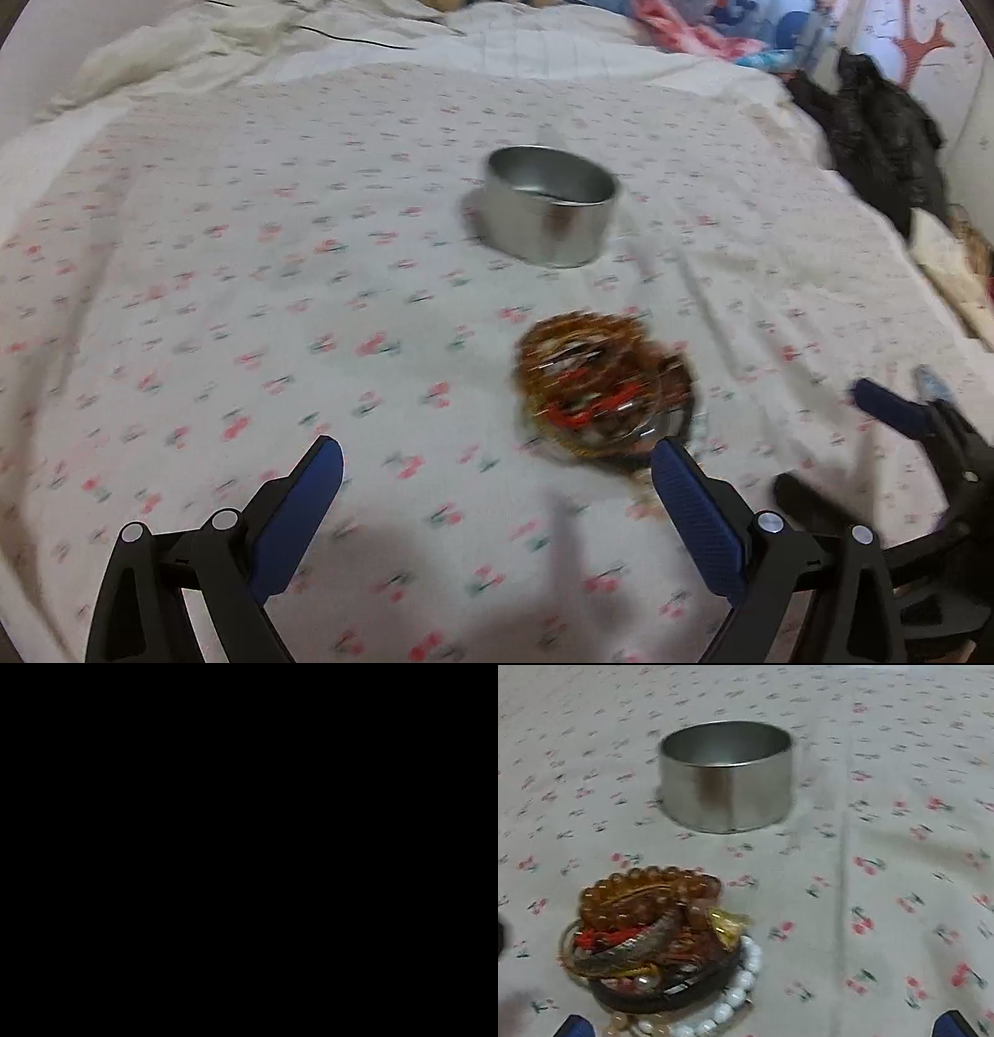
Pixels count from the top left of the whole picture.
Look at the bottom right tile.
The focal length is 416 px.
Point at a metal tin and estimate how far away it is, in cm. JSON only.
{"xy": [725, 775], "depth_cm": 24.8}
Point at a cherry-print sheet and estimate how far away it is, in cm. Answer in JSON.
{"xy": [965, 924], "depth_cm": 20.3}
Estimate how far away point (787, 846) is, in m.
0.252
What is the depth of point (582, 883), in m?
0.239
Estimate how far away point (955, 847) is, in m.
0.234
